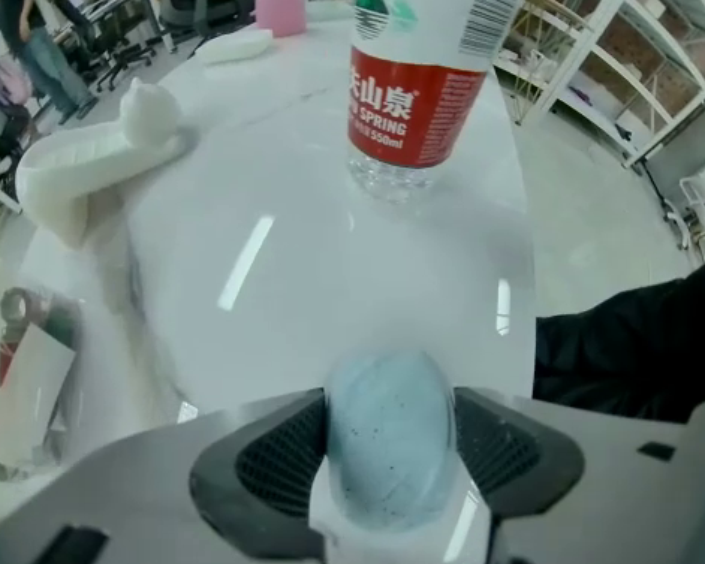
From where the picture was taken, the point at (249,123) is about 17.3 centimeters away.
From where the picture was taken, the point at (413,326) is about 12.0 centimeters away.
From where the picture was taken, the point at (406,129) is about 8.8 centimeters away.
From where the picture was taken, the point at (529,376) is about 10.9 centimeters away.
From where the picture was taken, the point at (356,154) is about 11.7 centimeters away.
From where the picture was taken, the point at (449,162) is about 16.3 centimeters away.
